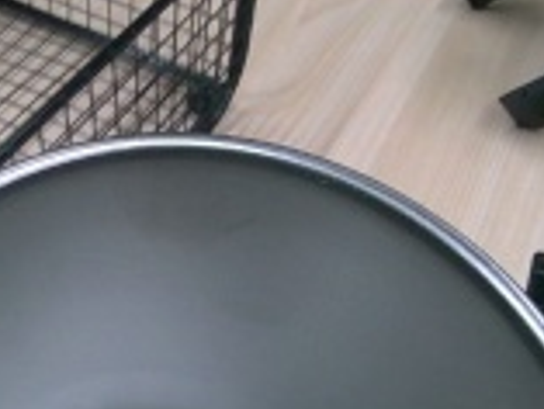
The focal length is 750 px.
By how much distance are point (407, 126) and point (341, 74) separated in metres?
0.046

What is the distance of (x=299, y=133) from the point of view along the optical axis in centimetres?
37.6

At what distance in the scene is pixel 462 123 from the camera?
1.304 feet

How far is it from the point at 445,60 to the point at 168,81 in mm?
149

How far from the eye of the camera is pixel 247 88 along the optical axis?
1.286 feet

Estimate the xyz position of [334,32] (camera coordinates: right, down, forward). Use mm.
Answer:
(32, -93, 433)

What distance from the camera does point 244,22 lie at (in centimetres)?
34.8

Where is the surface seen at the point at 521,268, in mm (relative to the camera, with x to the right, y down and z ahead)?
(101, 27, 341)

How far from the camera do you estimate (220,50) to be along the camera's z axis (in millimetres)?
372

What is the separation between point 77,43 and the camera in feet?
1.302

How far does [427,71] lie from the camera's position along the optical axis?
1.379 ft

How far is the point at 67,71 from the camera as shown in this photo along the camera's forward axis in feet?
1.246

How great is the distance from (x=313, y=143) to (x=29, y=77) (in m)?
0.146

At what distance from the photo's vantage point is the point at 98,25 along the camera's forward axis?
1.337ft

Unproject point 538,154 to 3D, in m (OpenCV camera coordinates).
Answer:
(0.122, -0.023, 0.388)
